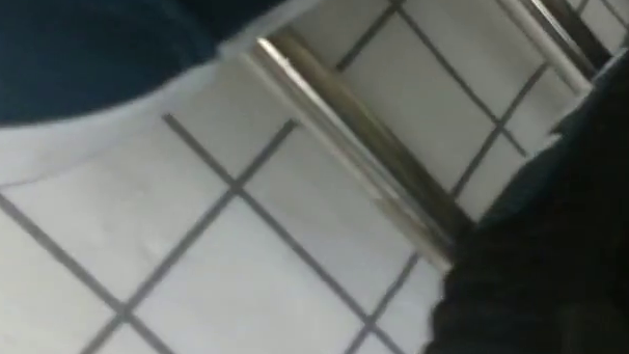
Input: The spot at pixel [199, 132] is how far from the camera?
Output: About 23.5 centimetres from the camera.
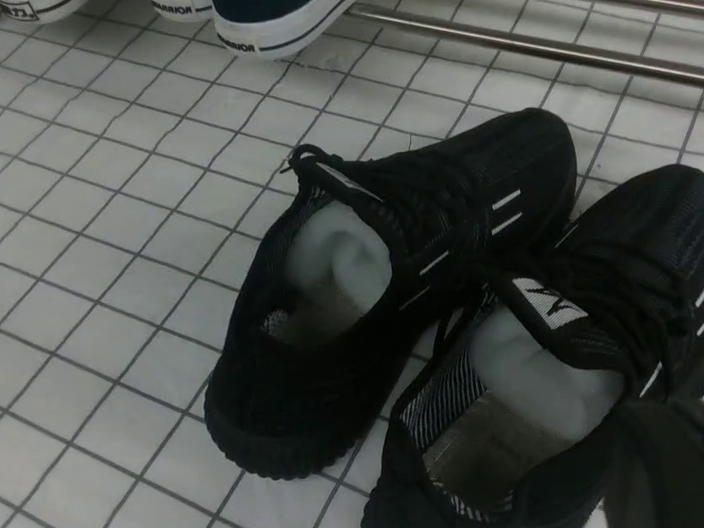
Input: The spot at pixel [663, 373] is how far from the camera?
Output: About 32.9 centimetres from the camera.
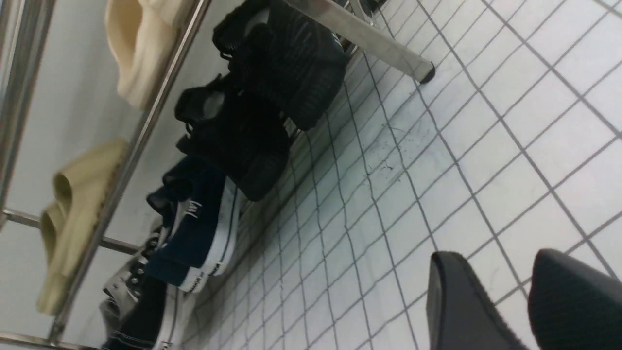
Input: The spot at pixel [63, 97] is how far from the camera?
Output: About 76.8 centimetres from the camera.
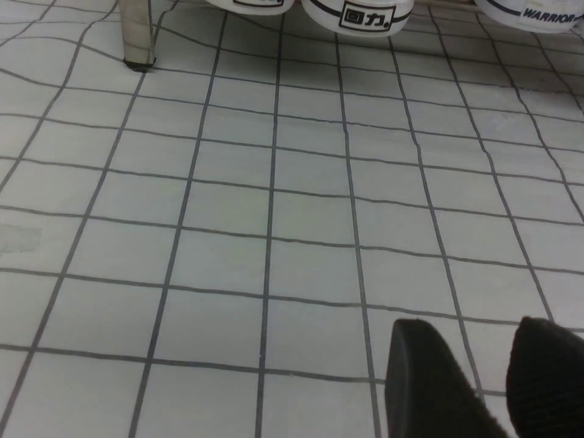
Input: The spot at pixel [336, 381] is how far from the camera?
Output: About 23.9 centimetres from the camera.
